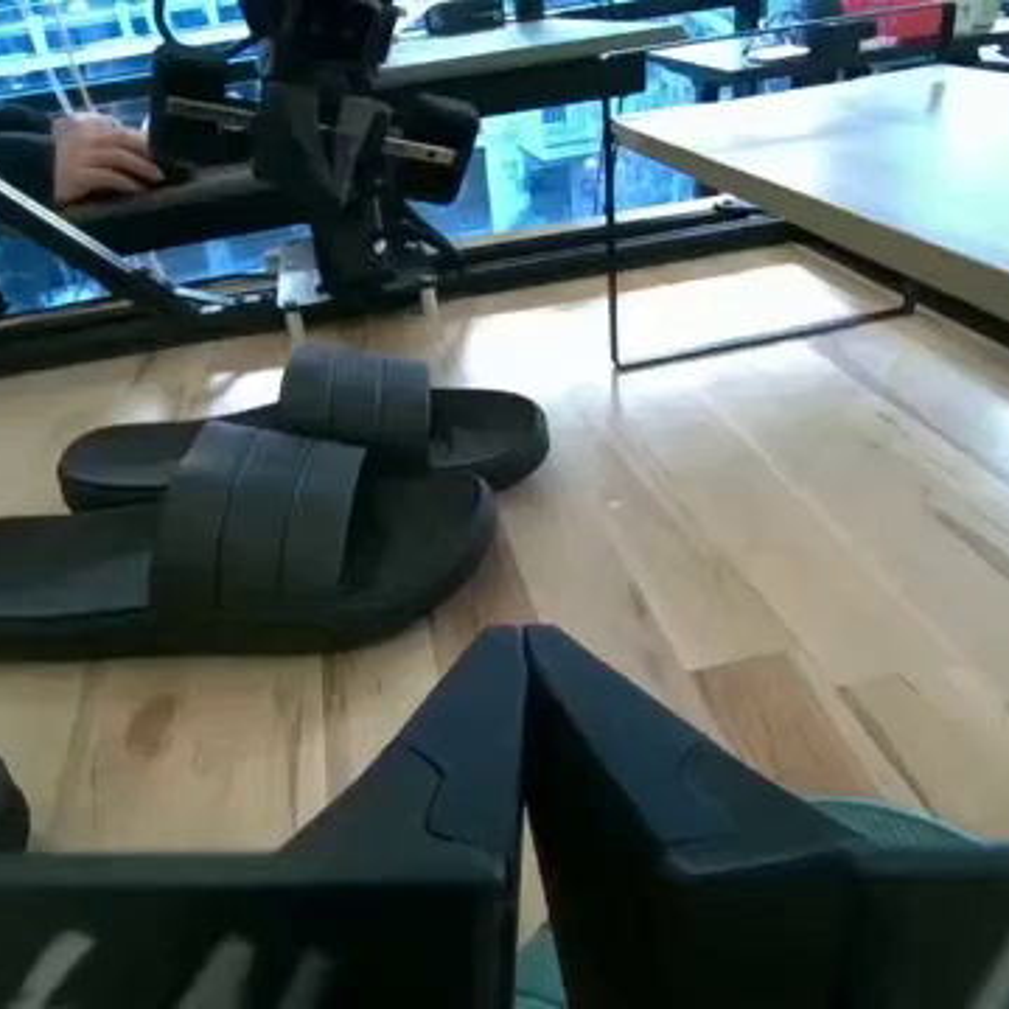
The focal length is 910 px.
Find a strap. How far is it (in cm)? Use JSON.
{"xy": [354, 402], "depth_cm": 43.2}
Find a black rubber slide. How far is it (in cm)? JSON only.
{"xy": [292, 550], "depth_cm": 34.9}
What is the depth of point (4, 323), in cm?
74.2
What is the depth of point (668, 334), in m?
0.611
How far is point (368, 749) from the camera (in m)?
0.313
